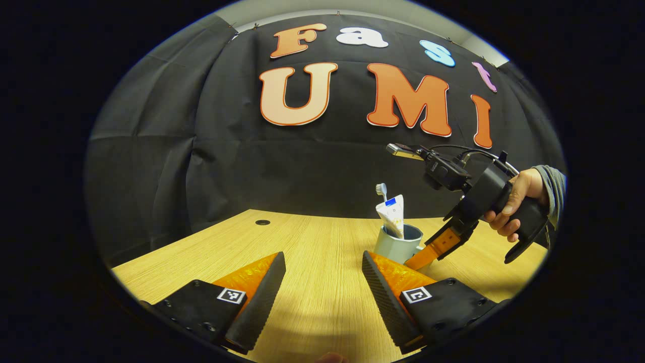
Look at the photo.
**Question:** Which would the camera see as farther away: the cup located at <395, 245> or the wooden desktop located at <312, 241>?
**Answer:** the wooden desktop

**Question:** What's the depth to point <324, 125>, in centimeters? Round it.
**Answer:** 54cm

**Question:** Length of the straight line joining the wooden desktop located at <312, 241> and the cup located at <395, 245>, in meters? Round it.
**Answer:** 0.25m

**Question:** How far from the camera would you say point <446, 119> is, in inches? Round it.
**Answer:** 19in

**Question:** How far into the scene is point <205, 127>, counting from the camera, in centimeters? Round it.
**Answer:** 48cm

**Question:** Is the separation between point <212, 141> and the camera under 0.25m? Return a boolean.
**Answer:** false

